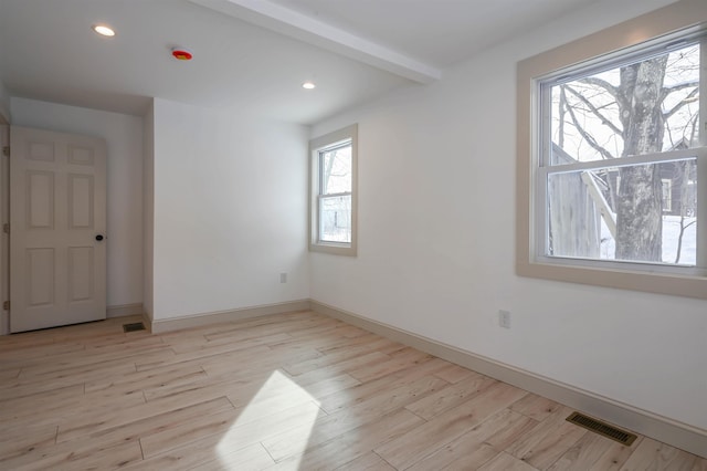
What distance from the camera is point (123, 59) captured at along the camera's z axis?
2.84m

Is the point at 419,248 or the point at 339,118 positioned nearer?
the point at 419,248

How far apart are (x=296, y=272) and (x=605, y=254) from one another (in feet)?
11.5

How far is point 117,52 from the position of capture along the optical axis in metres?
2.74

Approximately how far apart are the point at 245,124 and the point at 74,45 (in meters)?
1.85

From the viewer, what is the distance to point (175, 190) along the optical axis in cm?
388

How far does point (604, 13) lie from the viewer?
2092 mm

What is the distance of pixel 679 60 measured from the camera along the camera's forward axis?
193 cm

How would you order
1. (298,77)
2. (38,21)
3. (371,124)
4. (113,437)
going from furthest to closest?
(371,124), (298,77), (38,21), (113,437)

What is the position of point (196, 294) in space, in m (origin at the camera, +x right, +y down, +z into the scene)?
(-1.79, 0.67, 4.02)

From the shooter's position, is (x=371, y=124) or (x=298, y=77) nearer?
(x=298, y=77)

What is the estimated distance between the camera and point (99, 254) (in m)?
4.11

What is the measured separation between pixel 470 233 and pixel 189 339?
2.88m

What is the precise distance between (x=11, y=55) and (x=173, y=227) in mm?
1867

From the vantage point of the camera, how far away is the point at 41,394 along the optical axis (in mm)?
2418

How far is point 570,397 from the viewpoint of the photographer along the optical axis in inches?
88.4

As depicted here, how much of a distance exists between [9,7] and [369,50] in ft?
7.45

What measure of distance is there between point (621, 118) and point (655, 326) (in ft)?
4.01

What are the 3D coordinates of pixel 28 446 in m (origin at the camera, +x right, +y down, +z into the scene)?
(-1.71, 1.10, 1.85)

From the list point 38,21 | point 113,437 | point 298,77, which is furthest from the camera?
point 298,77

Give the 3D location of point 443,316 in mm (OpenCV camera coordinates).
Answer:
(777, 701, 3051)

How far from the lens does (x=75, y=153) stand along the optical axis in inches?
156

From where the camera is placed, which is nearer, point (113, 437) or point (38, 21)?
point (113, 437)
